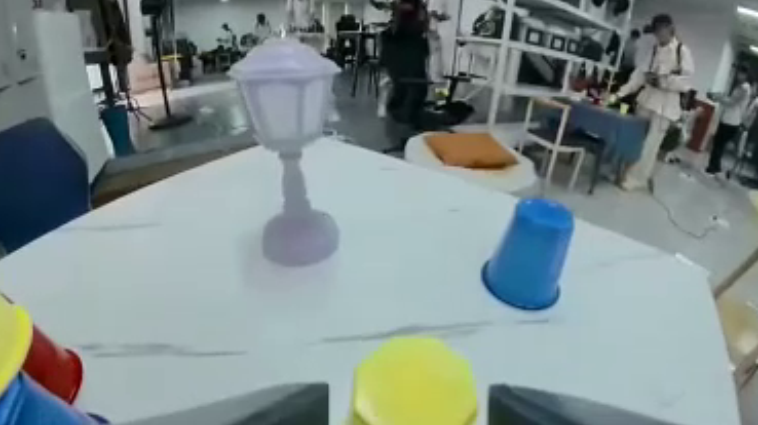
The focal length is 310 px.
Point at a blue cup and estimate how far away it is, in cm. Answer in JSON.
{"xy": [524, 269], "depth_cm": 24.0}
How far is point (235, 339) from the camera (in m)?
0.203
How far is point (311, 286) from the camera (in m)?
0.255
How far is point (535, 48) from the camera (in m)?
2.327
